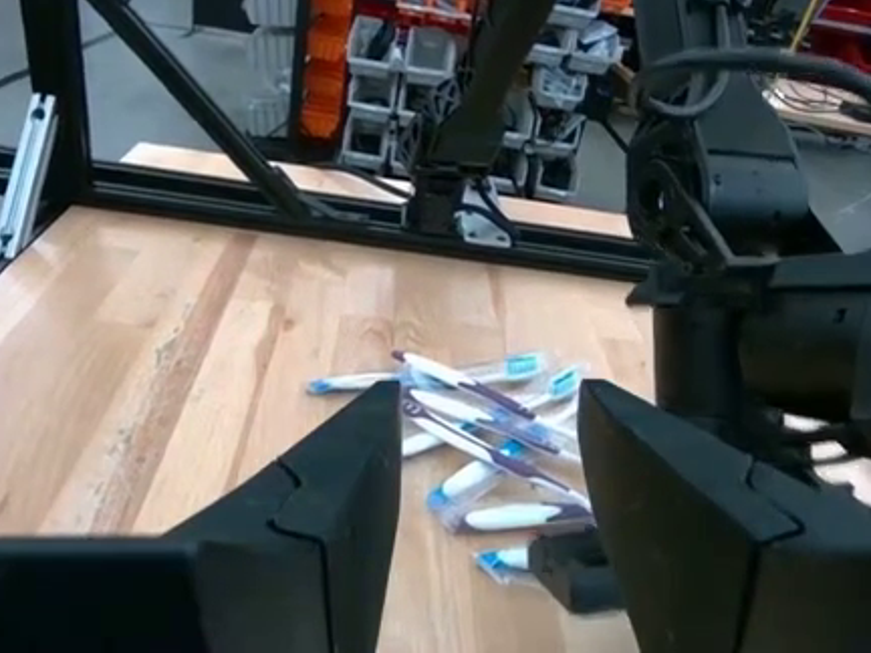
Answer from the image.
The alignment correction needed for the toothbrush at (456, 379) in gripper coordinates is 0.011 m to the right and 0.179 m down.
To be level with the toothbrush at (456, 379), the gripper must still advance 0.341 m.
